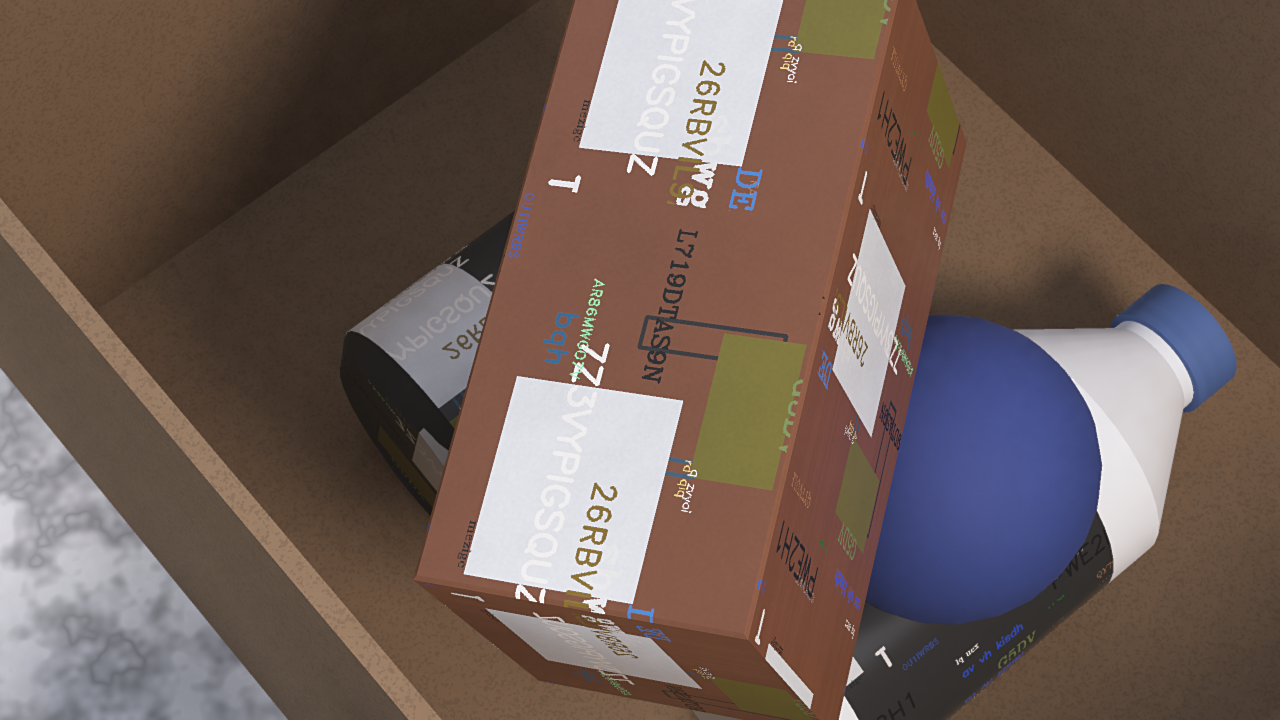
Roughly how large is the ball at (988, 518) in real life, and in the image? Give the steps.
Physical size ≈ 6.1 cm
Endpoints: (966, 622), (1028, 339)
Size in pixels = sqrt((1028 - 966)^2 + (622 - 339)^2) = 290 px
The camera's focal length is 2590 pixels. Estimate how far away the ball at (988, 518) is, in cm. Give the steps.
Distance from the camera = focal length * physical size / size in pixels = 2590 * 6.1 / 290 = 54.5 cm
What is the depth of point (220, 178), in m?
0.69
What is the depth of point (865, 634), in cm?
57.7
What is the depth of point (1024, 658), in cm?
64.3
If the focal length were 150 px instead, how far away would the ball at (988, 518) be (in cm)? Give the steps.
Distance from the camera = focal length * physical size / size in pixels = 150 * 6.1 / 290 = 3.2 cm
